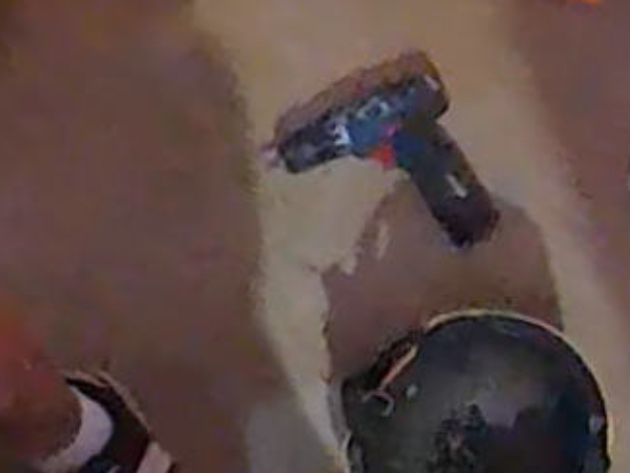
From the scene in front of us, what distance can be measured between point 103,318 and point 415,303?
30.6cm

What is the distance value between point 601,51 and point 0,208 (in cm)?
64.7

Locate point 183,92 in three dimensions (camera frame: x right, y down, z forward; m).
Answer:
(-0.139, -0.153, 1.241)

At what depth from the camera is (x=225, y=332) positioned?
1138mm

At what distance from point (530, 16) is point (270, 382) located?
503 mm

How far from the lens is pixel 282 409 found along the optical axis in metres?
1.107

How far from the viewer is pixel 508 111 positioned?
1.234 meters

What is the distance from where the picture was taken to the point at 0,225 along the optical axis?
3.838 ft

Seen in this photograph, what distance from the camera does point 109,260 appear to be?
3.833ft

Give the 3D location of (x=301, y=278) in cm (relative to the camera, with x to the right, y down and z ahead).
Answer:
(-1.3, 4.2, 115.1)

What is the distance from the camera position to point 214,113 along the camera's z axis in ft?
4.036

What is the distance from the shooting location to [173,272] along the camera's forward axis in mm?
1166

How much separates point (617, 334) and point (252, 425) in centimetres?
38.8

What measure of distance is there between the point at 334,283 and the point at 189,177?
19.2cm

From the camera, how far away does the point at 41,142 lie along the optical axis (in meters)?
1.212

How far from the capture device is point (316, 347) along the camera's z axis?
1.127 m

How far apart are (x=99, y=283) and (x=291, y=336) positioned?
0.645 ft

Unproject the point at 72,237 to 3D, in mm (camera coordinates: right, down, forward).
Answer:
(-241, 2, 1176)
